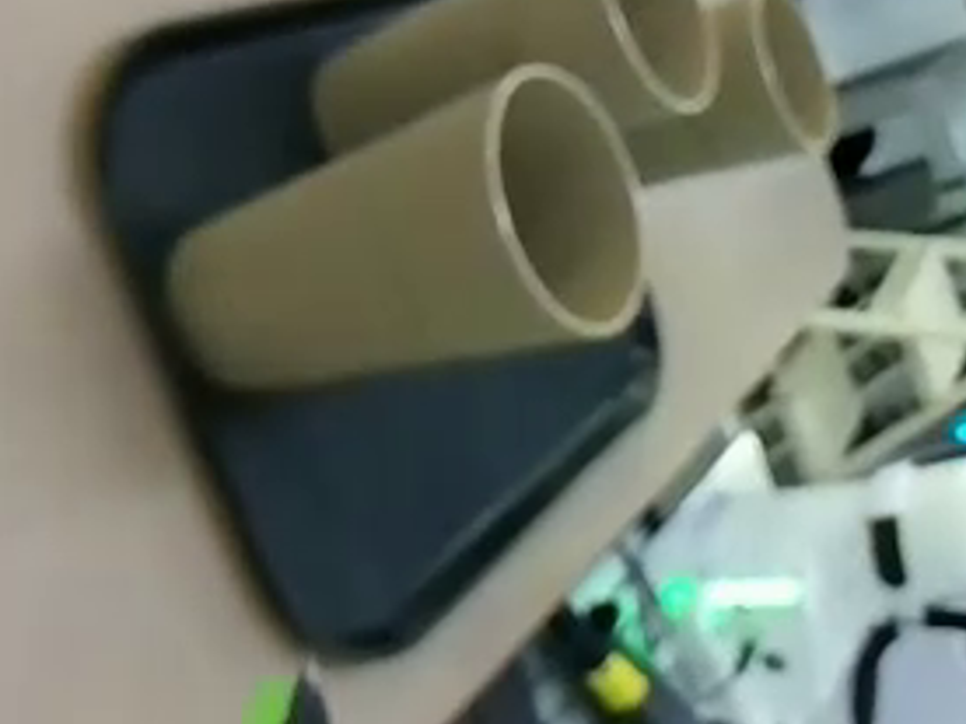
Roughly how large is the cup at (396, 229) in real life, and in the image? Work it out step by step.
Physical size ≈ 17.0 cm
Edge pixels: (171, 265), (634, 193)
Apparent size = √((634 - 171)² + (265 - 193)²) = 469 px
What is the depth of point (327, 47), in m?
0.571
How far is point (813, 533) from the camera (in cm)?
96.2
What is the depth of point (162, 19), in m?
0.490
